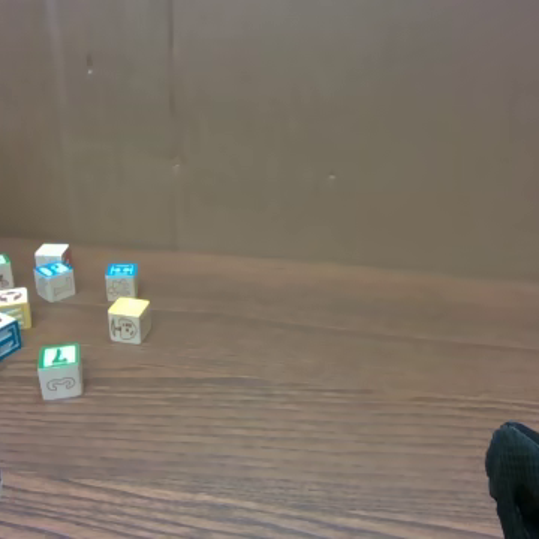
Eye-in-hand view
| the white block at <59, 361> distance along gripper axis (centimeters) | 23.3 |
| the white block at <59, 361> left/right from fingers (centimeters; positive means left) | +15.2 |
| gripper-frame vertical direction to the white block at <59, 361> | down |
